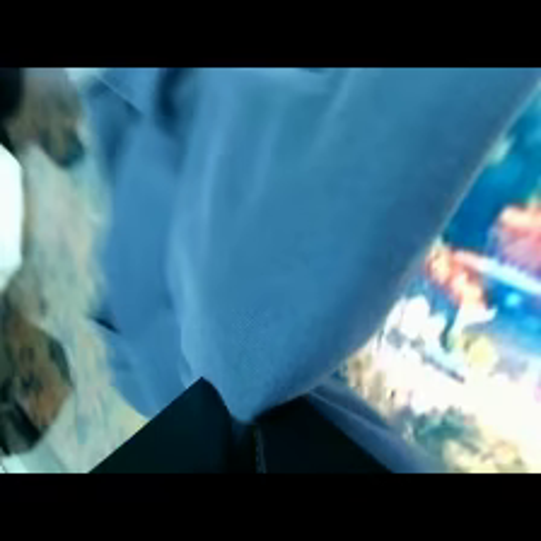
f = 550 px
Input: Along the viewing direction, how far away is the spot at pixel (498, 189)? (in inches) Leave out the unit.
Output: 9
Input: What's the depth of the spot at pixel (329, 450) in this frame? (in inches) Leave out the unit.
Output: 5
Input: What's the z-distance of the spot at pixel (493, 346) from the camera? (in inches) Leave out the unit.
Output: 9
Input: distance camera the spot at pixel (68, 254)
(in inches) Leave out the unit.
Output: 21
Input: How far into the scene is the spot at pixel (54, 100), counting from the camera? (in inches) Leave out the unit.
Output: 21
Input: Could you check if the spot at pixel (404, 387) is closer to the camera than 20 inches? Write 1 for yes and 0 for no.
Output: 1
